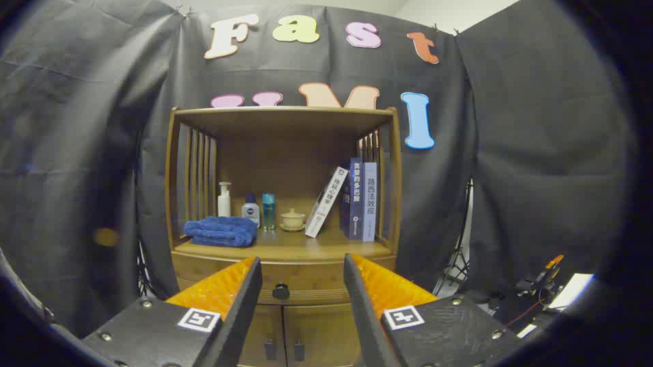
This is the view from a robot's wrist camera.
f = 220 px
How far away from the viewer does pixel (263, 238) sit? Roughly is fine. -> About 62 cm
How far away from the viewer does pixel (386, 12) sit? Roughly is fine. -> About 133 cm
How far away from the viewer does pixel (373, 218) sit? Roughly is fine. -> About 61 cm
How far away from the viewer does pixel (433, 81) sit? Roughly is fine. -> About 98 cm
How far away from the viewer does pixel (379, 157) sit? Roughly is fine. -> About 61 cm
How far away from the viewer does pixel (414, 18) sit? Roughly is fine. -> About 123 cm
